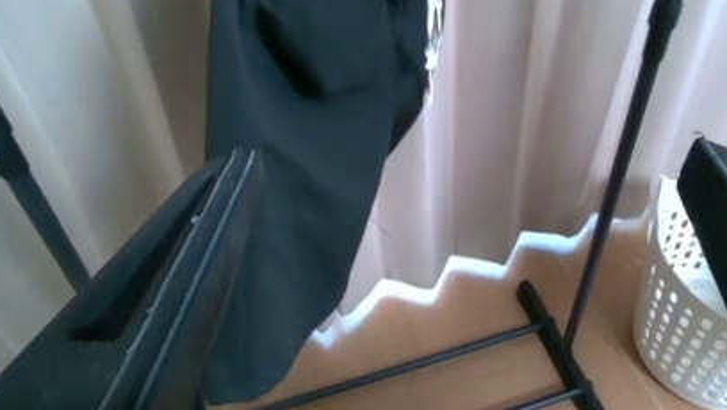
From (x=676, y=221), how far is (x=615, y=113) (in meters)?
0.275

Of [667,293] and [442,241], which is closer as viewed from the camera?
[667,293]

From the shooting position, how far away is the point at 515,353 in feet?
4.271

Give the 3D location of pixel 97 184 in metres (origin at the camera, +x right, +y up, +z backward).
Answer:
(-0.422, 0.034, -0.981)

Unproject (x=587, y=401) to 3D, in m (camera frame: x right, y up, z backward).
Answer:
(0.461, -0.407, -1.173)

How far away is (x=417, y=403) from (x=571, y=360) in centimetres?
34.2

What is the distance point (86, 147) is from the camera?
3.045ft

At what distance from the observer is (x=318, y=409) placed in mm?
1250

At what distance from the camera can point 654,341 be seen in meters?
1.138

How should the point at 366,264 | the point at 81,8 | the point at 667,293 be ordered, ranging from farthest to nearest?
1. the point at 366,264
2. the point at 667,293
3. the point at 81,8

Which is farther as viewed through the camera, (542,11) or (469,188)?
(469,188)

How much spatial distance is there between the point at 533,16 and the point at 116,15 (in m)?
0.642

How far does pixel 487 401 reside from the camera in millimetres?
1222

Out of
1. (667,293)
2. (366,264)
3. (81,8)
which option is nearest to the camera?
(81,8)

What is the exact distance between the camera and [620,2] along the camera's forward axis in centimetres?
101.1

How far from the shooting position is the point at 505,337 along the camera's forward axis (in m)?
1.317

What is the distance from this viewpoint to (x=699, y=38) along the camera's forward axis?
110.5 cm

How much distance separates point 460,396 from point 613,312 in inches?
17.17

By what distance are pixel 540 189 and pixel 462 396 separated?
1.611ft

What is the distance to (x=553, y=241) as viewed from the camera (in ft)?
4.951

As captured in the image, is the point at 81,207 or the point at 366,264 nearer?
the point at 81,207

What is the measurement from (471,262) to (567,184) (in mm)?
315

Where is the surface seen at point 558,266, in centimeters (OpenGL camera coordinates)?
(50.4, -15.9, -147.6)
